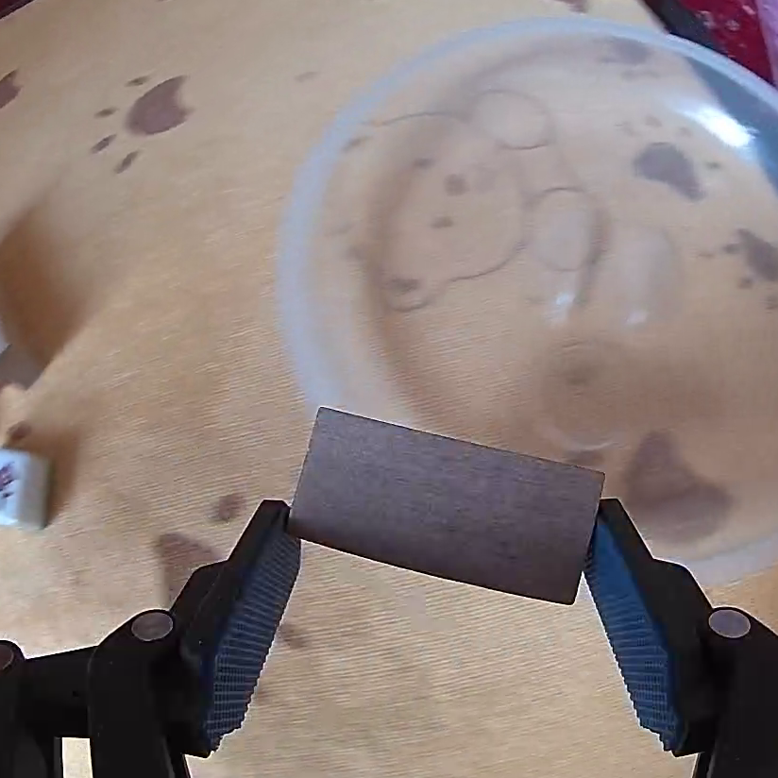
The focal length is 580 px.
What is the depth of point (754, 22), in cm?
92.1
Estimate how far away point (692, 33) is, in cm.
115.2
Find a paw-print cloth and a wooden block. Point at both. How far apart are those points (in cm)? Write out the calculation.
Paw-print cloth: pixel (438, 749), depth ≈ 15.9 cm
Wooden block: pixel (417, 501), depth ≈ 11.1 cm
Difference in the image plane ≈ 9.9 cm
Depth difference = 15.9 − 11.1 = 4.8 cm
Total distance = √(difference in the image plane² + depth difference²) = √(9.9² + 4.8²) = 11.0 cm
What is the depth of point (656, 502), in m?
0.18
